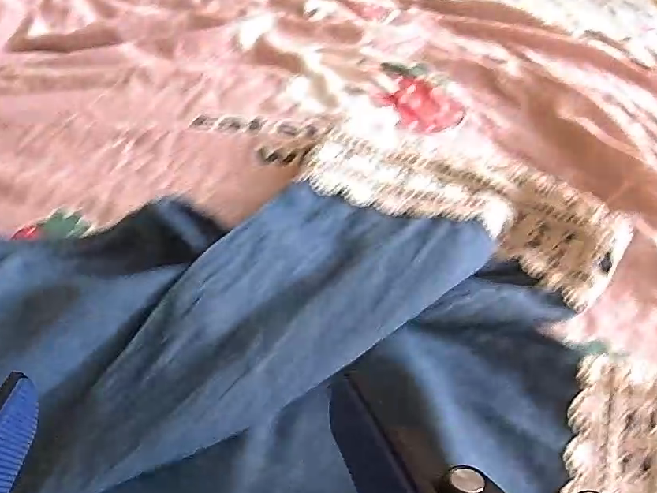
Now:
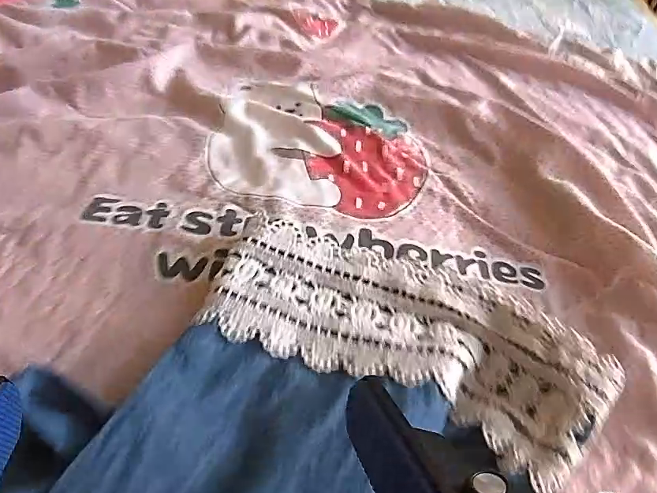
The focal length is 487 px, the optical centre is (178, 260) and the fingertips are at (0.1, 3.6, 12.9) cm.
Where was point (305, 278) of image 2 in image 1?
[375, 159]
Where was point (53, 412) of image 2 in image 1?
[188, 220]
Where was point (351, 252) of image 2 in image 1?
[409, 145]
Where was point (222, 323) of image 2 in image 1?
[313, 183]
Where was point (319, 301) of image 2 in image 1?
[387, 173]
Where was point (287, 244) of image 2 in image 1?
[361, 136]
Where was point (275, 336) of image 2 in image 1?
[355, 193]
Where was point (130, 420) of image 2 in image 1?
[249, 231]
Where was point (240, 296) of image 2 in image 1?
[327, 166]
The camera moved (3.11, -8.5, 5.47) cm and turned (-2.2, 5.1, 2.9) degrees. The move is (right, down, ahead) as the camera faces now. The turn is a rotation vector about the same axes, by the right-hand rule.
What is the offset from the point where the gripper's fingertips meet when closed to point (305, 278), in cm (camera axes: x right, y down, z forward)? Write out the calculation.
Same point in image 1: (375, 159)
Lens distortion: too large to triangulate
Estimated depth: about 22.6 cm
Right of the camera = (x - centre x) * depth / focal length = (305 - 178) * 22.6 / 487 = 5.9 cm
Down from the camera = (y - centre y) * depth / focal length = (278 - 260) * 22.6 / 487 = 0.8 cm
From the fingertips = (right, down, depth) - fingertips = (5.9, 0.8, 22.6) - (0.1, 3.6, 12.9) = (5.8, -2.8, 9.7) cm
Would closing now pinch that exact spot? no
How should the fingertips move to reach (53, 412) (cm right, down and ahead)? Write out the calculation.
Same point in image 1: (188, 220)
Lens distortion: small
Corrected for the turn = (188, 220) rotated by (2.2, -5.1, -2.9) degrees = (142, 202)
Shift in y = 202 - 412 = -210 px
Pixels from centre = 202 - 260 = -58 px
Depth = (focal length * move down - pixels from centre * move ahead) / shift = (487 * (-8.5) - (-58) * 5.47) / (-210) = (-4139.5 - (-317.26)) / (-210) = -3822.24 / (-210) = 18.2 cm
Right of the camera: about -5.0 cm
Down from the camera: about 6.1 cm
From the fingertips = (right, down, depth) - fingertips = (-5.0, 6.1, 18.2) - (0.1, 3.6, 12.9) = (-5.1, 2.5, 5.3) cm
Would closing now pinch that exact spot? no
